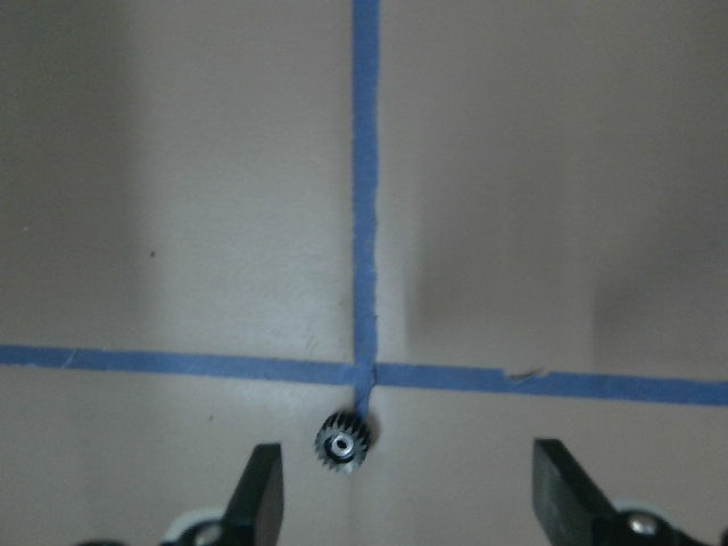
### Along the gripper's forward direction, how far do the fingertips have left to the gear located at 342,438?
around 55 mm

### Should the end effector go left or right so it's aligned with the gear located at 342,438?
left

